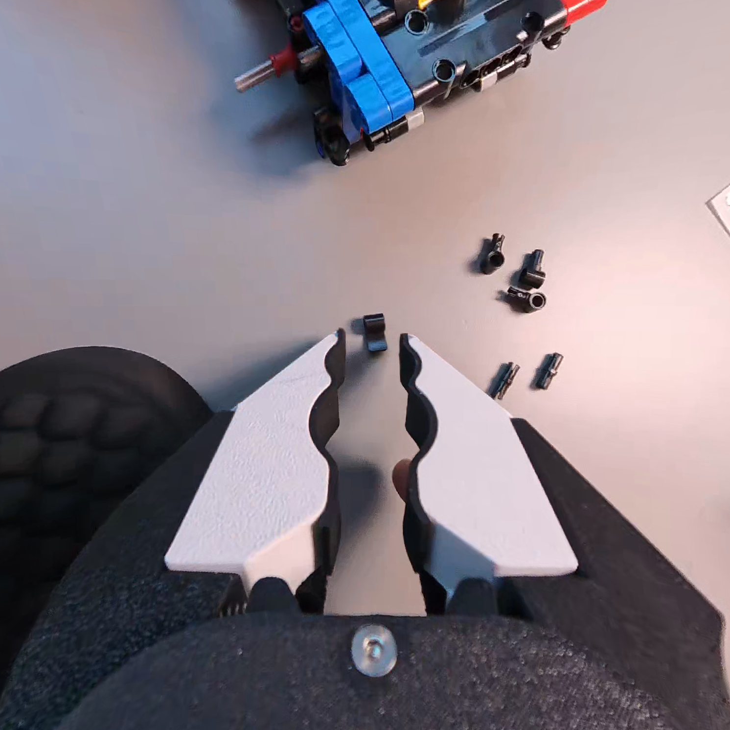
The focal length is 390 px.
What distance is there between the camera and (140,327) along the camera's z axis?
15.7 cm

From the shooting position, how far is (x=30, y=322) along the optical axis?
0.505ft

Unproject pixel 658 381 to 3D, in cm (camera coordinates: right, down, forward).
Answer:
(13.0, 0.8, 17.0)

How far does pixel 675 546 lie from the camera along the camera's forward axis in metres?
0.17

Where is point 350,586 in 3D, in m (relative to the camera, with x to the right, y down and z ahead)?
(-0.006, 0.090, 0.158)

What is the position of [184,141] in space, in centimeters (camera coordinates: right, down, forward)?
(-7.1, -8.8, 16.1)

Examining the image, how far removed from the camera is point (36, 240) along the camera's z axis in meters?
0.16

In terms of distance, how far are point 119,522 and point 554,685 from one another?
71 mm

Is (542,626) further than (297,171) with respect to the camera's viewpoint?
No

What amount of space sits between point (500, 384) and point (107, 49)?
0.20m

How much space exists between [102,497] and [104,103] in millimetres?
149

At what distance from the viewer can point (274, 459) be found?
0.269 ft

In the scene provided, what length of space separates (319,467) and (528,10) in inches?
5.80

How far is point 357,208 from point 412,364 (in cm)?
8.0

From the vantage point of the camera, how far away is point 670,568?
0.06 metres

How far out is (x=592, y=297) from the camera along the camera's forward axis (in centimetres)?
16.9

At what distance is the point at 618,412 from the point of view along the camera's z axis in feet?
0.55

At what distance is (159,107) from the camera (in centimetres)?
16.0
